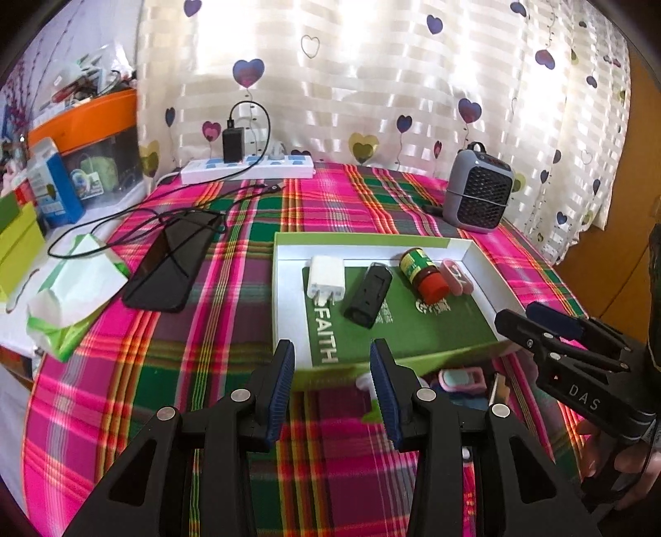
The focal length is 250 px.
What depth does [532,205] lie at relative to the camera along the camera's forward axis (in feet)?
1.955

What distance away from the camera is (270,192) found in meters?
0.383

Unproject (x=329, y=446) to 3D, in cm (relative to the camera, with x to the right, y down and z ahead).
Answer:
(0.0, 10.7, 14.0)

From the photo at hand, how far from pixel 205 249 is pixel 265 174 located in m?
0.227

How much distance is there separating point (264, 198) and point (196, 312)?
0.226 meters

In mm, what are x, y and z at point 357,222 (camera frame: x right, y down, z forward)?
(37, -79, 340)

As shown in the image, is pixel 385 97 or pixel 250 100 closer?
pixel 250 100

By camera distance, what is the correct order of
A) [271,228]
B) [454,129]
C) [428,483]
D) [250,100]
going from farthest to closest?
[454,129], [250,100], [271,228], [428,483]

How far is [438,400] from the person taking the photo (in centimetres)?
7.2

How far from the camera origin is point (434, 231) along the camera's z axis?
0.357 m

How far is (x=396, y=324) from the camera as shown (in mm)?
218

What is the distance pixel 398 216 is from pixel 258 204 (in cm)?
20.8

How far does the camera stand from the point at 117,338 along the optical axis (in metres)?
0.165

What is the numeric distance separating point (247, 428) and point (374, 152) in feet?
1.906

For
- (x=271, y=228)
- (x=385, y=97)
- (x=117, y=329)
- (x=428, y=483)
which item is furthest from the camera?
(x=385, y=97)

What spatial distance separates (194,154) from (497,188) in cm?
60.1

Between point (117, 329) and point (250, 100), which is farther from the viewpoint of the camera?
point (250, 100)

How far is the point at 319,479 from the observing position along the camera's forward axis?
0.400 feet

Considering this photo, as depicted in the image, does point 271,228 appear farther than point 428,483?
Yes

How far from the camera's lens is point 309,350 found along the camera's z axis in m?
0.189

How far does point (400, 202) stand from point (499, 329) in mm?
316

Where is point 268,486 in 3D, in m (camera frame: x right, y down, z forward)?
(-0.037, 0.126, 0.114)

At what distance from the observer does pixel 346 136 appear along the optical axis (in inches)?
19.38
